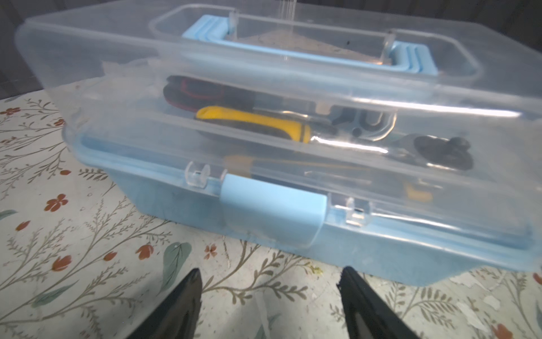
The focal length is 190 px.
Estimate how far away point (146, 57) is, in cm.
8.4
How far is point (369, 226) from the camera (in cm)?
9.0
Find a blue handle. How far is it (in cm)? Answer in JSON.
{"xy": [411, 55], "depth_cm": 9.0}
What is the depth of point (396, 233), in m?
0.089
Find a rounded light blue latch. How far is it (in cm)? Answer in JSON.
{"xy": [273, 212], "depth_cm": 8.6}
